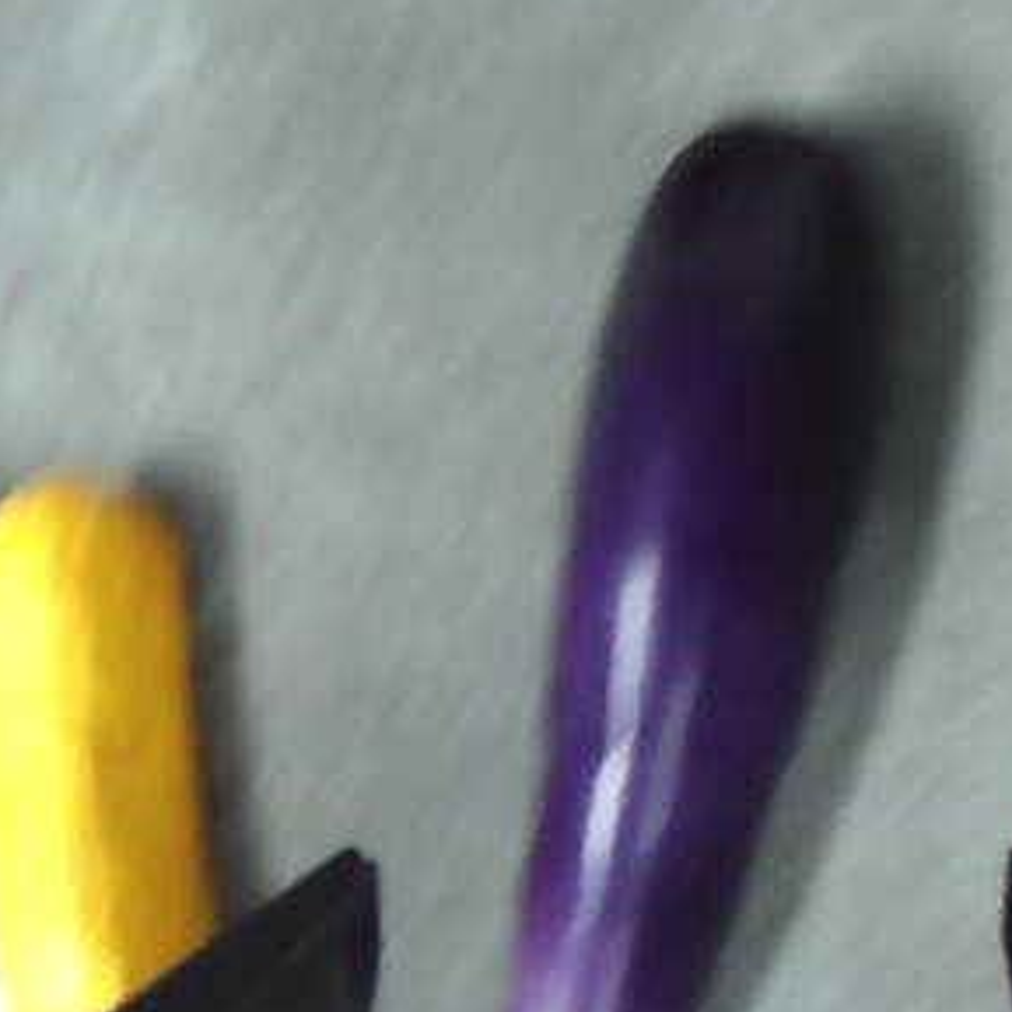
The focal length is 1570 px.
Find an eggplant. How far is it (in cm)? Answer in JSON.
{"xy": [737, 390], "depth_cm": 25.0}
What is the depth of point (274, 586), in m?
0.332
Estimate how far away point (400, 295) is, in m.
0.329
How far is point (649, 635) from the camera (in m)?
0.248
